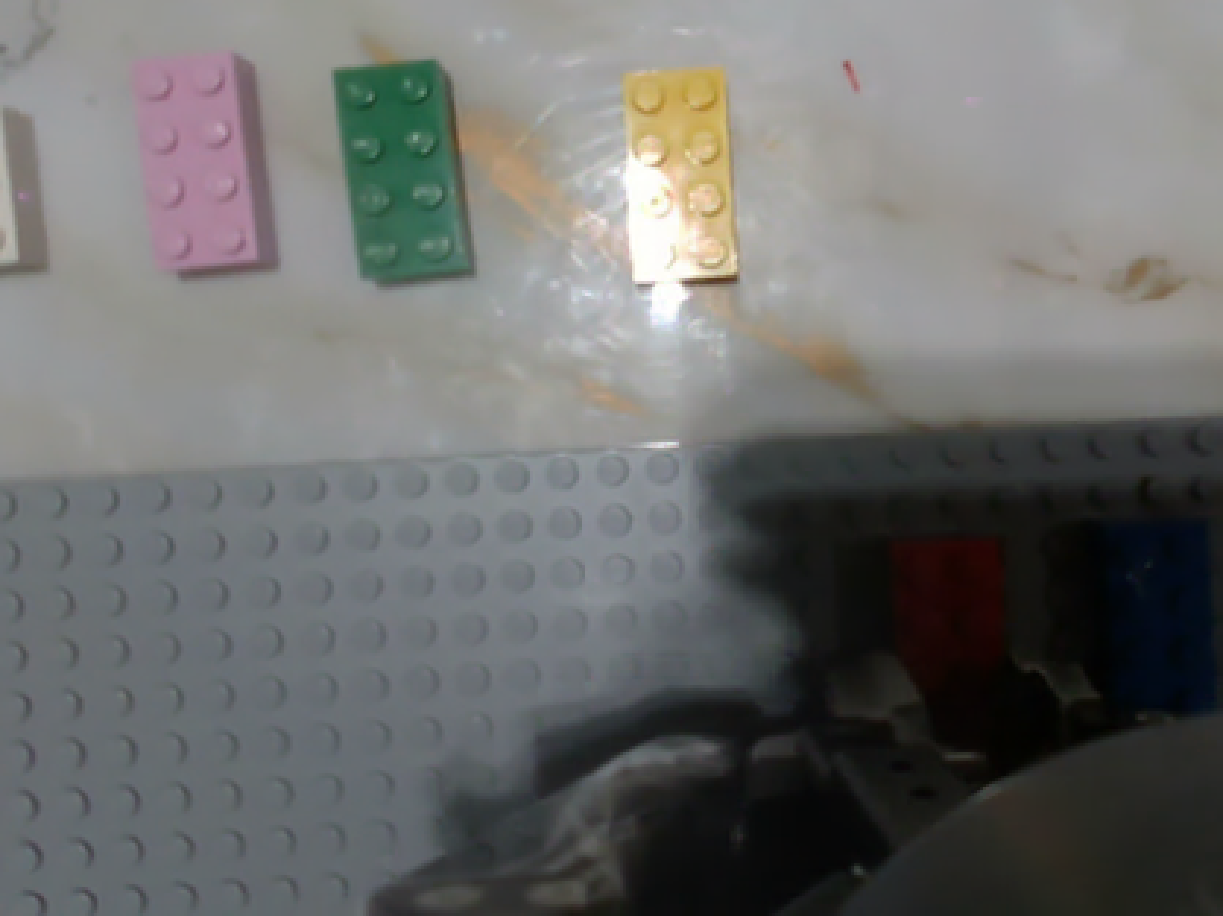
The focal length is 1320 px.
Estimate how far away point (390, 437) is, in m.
0.213
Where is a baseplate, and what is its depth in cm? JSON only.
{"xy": [153, 695], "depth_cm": 21.1}
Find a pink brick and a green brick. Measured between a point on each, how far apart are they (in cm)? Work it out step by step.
Pink brick: at (197, 106), depth ≈ 20.3 cm
Green brick: at (393, 98), depth ≈ 20.3 cm
Offset across the image ≈ 3.0 cm
Depth offset = 20.3 - 20.3 = 0.0 cm
Straight-line distance = sqrt(offset across the image^2 + depth offset^2) = sqrt(3.0^2 + 0.0^2) = 3.0 cm
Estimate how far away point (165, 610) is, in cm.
21.0
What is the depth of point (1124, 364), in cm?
21.6
